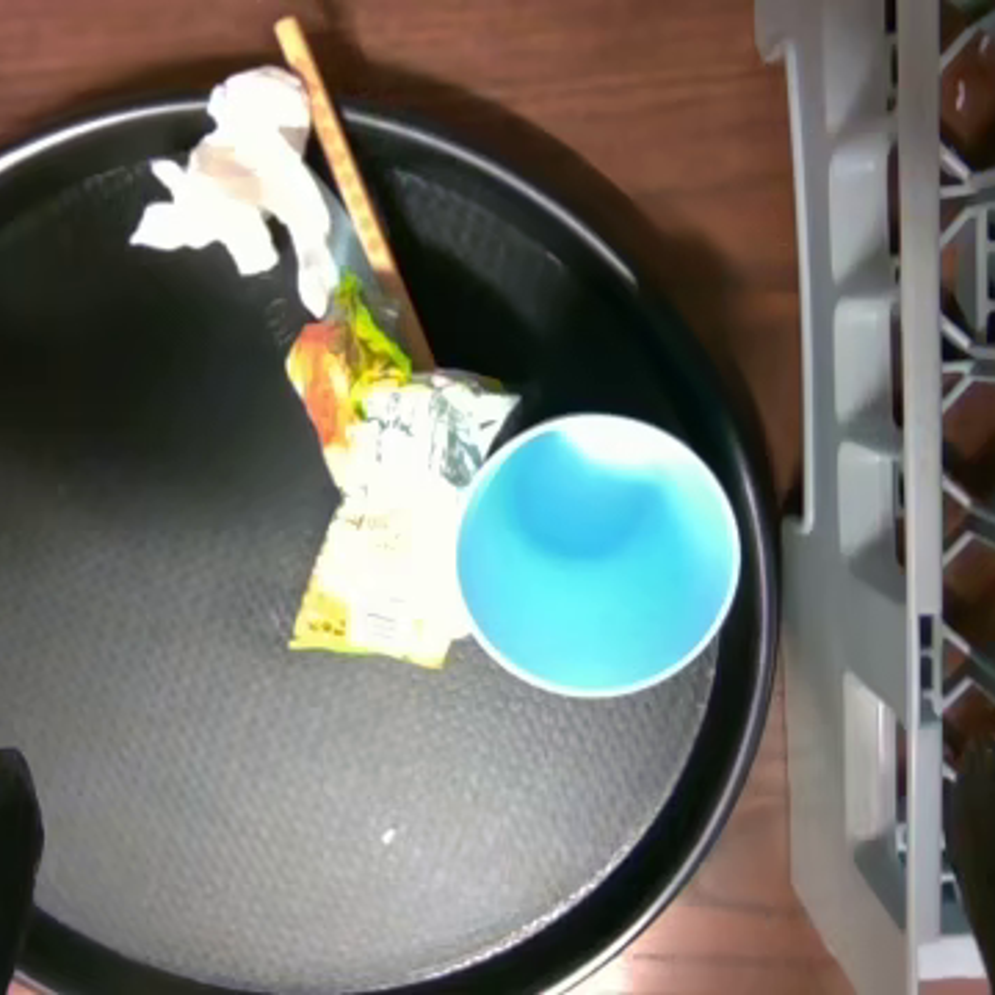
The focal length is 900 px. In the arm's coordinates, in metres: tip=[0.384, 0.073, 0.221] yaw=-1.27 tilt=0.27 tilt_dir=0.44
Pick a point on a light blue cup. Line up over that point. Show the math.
Light blue cup: pixel (595, 534)
Going straight down, the gripper lands at: (518, 497)
Error right in the picture: about 0.027 m
Error up in the picture: about -0.015 m
Picture right, in the arm's axes = (cos(yaw), sin(yaw)) = (cos(-1.27), sin(-1.27)) = (0.296, -0.955)
Picture up, in the arm's axes = (-sin(yaw), cos(yaw)) = (0.955, 0.296)
Move = error right * picture right + error up * picture up = 0.027 * (0.296, -0.955) + (-0.015) * (0.955, 0.296) = (-0.006, -0.030) m
New position = tip + move = (0.384, 0.073) + (-0.006, -0.030) = (0.378, 0.043) m
Length of the move = sqrt((-0.006)^2 + (-0.030)^2) = 0.031 m
Lined up already (within 0.02 m)? 0.031 >= 0.02, so no
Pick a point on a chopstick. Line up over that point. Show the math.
Chopstick: pixel (319, 100)
Going straight down, the gripper lands at: (518, 497)
Error right in the picture: about -0.061 m
Error up in the picture: about 0.123 m
Picture right, in the arm's axes = (cos(yaw), sin(yaw)) = (cos(-1.27), sin(-1.27)) = (0.296, -0.955)
Picture up, in the arm's axes = (-sin(yaw), cos(yaw)) = (0.955, 0.296)
Move = error right * picture right + error up * picture up = -0.061 * (0.296, -0.955) + 0.123 * (0.955, 0.296) = (0.099, 0.095) m
New position = tip + move = (0.384, 0.073) + (0.099, 0.095) = (0.483, 0.168) m
Length of the move = sqrt(0.099^2 + 0.095^2) = 0.137 m
Lined up already (within 0.02 m)? 0.137 >= 0.02, so no
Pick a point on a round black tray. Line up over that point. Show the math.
Round black tray: pixel (344, 825)
Going straight down, the gripper lands at: (518, 497)
Error right in the picture: about -0.066 m
Error up in the picture: about -0.135 m
Picture right, in the arm's axes = (cos(yaw), sin(yaw)) = (cos(-1.27), sin(-1.27)) = (0.296, -0.955)
Picture up, in the arm's axes = (-sin(yaw), cos(yaw)) = (0.955, 0.296)
Move = error right * picture right + error up * picture up = -0.066 * (0.296, -0.955) + (-0.135) * (0.955, 0.296) = (-0.148, 0.023) m
New position = tip + move = (0.384, 0.073) + (-0.148, 0.023) = (0.236, 0.096) m
Length of the move = sqrt((-0.148)^2 + 0.023^2) = 0.150 m
Lined up already (within 0.02 m)? 0.150 >= 0.02, so no
